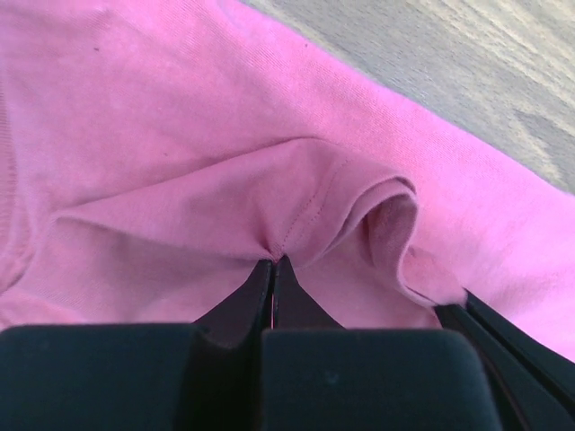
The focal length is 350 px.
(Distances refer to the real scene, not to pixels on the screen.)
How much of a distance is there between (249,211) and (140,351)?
0.371 ft

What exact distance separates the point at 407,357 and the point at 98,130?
12.9cm

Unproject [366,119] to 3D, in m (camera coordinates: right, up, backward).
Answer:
(0.031, 0.041, -0.143)

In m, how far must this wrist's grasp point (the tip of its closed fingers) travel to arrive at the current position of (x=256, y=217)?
0.021

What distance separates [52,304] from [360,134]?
14.1 cm

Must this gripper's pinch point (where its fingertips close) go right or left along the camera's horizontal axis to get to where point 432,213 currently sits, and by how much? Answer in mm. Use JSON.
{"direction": "right", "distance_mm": 75}

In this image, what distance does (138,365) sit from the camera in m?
0.031

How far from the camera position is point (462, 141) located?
157 mm

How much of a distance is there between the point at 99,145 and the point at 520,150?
0.196 meters

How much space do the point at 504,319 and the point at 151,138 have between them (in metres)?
0.153

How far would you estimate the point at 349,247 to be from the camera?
163mm

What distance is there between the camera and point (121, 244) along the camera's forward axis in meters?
0.137

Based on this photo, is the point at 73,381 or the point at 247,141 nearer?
the point at 73,381

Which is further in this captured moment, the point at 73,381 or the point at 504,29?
the point at 504,29

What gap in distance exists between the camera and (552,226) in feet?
0.617

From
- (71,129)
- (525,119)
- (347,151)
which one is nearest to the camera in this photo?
(71,129)

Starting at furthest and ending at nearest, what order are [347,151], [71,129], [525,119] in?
1. [525,119]
2. [347,151]
3. [71,129]

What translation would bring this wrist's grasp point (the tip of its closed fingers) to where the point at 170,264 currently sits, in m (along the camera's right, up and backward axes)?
(-0.043, 0.000, 0.005)

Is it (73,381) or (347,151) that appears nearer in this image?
(73,381)

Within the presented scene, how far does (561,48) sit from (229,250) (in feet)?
0.602

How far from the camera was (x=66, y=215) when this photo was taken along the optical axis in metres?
0.126

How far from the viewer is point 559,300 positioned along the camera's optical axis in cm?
21.3

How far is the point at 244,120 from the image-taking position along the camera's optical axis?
0.136m

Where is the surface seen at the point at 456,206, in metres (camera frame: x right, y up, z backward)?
(0.081, 0.007, -0.169)

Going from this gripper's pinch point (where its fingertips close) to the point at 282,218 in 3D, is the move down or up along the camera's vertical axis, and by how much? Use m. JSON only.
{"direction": "up", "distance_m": 0.019}

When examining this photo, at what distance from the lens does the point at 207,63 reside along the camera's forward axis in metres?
0.125

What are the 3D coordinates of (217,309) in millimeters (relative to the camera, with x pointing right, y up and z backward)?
(-18, -23, -89)
